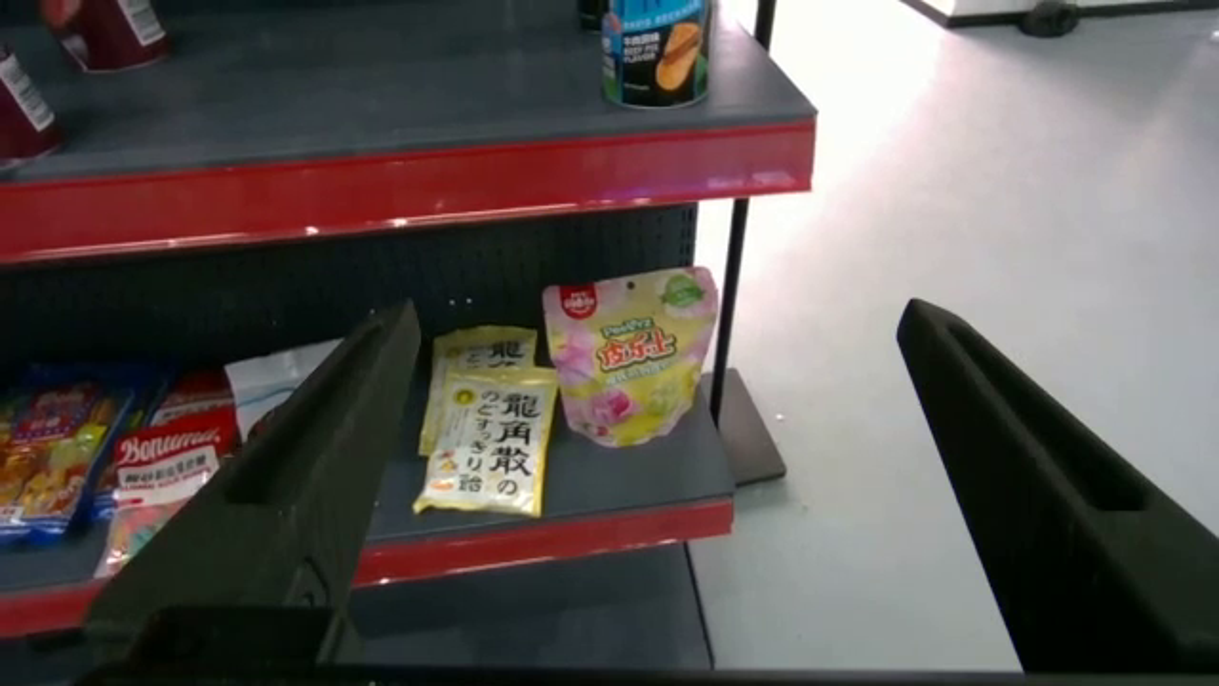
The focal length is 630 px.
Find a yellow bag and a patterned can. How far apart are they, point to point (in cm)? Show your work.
Yellow bag: at (484, 420), depth ≈ 71.9 cm
Patterned can: at (656, 46), depth ≈ 34.5 cm
Offset in the image plane ≈ 30.2 cm
Depth offset = 71.9 − 34.5 = 37.4 cm
Total distance = √(offset in the image plane² + depth offset²) = √(30.2² + 37.4²) = 48.1 cm
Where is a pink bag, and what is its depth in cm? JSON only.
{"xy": [629, 353], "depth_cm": 64.4}
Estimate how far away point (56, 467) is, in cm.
67.7
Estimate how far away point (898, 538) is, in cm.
119.6
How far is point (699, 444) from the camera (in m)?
0.724
